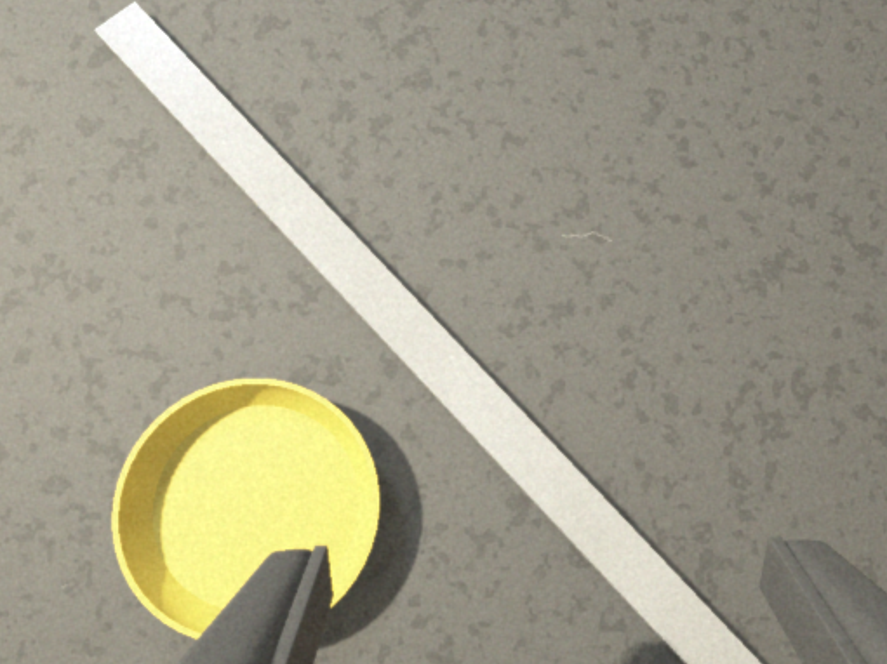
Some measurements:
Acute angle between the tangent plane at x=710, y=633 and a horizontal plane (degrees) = 0
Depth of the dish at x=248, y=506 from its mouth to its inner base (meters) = 0.009
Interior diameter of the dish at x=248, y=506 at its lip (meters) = 0.066
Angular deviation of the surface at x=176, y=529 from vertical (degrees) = 90
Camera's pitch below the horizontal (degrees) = 77
